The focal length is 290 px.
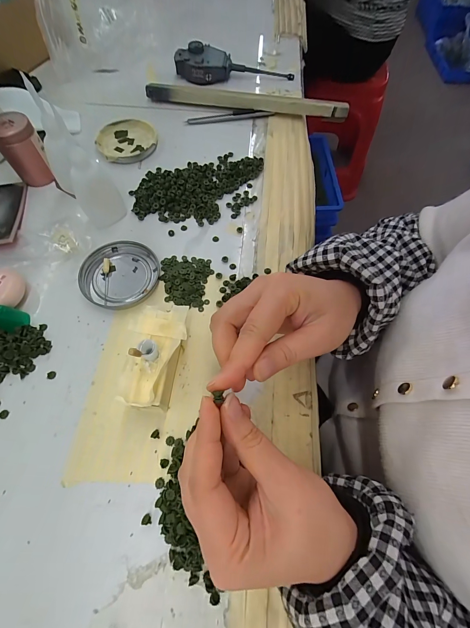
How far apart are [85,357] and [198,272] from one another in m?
0.136

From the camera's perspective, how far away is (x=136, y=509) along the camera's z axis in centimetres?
21.4

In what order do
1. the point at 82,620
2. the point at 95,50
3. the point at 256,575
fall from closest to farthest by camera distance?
the point at 256,575, the point at 82,620, the point at 95,50

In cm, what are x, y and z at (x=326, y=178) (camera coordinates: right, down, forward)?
(30.7, -45.3, 95.6)

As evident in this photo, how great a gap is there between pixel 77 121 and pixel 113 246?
9.60 inches

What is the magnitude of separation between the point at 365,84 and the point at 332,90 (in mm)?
178

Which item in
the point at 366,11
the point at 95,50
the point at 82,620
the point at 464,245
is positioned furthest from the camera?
the point at 366,11

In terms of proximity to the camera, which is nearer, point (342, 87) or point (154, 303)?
point (154, 303)

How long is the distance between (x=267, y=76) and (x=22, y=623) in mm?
688

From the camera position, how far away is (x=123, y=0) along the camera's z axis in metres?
0.480

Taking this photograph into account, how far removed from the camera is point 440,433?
18.8 cm

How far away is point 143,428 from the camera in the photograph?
23.9cm

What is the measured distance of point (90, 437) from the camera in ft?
0.771

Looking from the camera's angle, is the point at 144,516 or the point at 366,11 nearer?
the point at 144,516

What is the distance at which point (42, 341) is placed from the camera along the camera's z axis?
266 mm

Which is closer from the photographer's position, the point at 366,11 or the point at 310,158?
the point at 310,158

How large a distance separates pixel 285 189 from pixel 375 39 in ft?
3.340

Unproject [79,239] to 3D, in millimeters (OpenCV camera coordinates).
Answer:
(-163, -78, 300)

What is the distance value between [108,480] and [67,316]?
0.155 metres

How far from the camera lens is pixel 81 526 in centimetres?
20.9

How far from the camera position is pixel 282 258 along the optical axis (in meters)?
0.313

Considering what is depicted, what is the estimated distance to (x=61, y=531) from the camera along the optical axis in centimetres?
20.8

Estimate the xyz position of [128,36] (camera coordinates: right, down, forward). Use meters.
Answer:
(-0.181, -0.470, 0.484)
